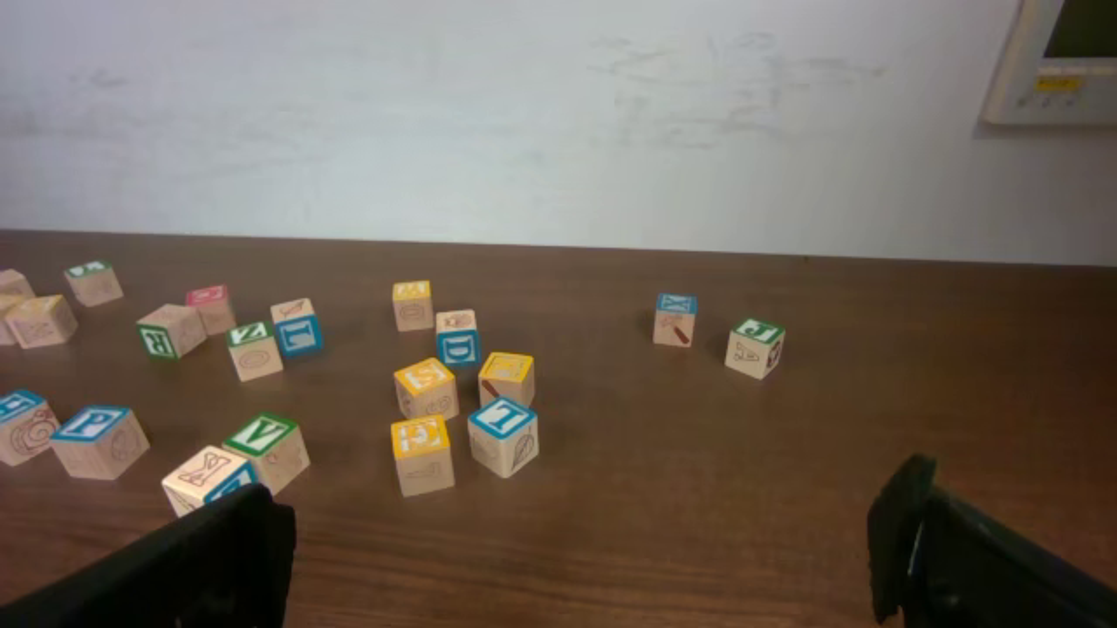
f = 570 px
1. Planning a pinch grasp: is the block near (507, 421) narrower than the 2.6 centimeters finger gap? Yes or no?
No.
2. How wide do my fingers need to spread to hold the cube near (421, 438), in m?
I'd say 0.029 meters.
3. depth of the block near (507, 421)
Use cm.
I'd estimate 32.9 centimeters.
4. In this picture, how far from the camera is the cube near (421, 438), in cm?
It's roughly 31.7 centimeters from the lens.
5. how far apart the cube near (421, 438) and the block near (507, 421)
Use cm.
It comes to 4.9 centimeters.
